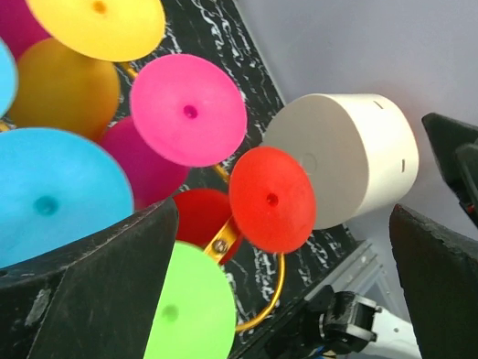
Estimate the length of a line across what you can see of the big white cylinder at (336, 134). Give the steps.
Actual span ≈ 21.0 cm
Edges: (316, 94), (374, 209)
Span in the image = √((374 − 316)² + (209 − 94)²) = 129 px
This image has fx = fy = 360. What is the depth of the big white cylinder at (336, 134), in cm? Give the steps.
Depth = focal length × actual span ÷ span in the image = 360 × 21.0 ÷ 129 = 58.6 cm
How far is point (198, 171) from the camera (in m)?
0.619
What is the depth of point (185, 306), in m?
0.189
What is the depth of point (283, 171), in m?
0.261
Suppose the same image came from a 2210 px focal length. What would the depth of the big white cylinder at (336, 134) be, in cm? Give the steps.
Depth = focal length × actual span ÷ span in the image = 2210 × 21.0 ÷ 129 = 359.8 cm
